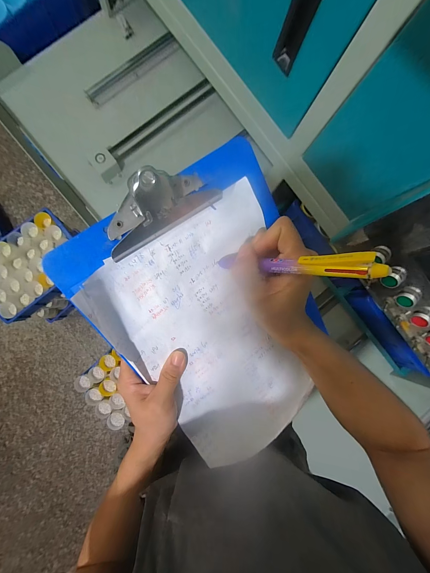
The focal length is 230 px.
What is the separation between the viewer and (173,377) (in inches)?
9.46

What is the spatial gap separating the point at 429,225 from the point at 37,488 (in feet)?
6.403

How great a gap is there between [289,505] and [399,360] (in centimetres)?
66.4

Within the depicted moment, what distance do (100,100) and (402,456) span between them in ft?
3.452

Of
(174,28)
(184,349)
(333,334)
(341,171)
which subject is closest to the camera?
(184,349)

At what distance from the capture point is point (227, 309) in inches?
10.21

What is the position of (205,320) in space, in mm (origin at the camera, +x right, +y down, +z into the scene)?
(-12, 38, 252)

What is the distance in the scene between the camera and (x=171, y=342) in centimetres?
24.7

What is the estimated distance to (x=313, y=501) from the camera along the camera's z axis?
198 millimetres

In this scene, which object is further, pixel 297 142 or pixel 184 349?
pixel 297 142

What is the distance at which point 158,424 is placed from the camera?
0.231 meters

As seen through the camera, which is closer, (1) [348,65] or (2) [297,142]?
(1) [348,65]

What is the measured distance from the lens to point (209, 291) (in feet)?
0.816

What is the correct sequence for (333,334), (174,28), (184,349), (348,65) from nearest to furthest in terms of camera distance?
(184,349) < (348,65) < (174,28) < (333,334)

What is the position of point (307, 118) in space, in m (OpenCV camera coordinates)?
(0.162, -0.296, 0.453)

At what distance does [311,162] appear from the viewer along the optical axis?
0.499m

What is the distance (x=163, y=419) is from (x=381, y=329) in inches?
25.90

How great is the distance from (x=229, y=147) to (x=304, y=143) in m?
0.328

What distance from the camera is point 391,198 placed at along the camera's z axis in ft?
1.360

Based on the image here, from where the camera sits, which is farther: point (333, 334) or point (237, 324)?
point (333, 334)

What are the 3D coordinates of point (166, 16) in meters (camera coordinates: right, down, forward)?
(-0.115, -0.612, 0.578)

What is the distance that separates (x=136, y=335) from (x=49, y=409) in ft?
4.548

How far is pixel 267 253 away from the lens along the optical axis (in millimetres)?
212
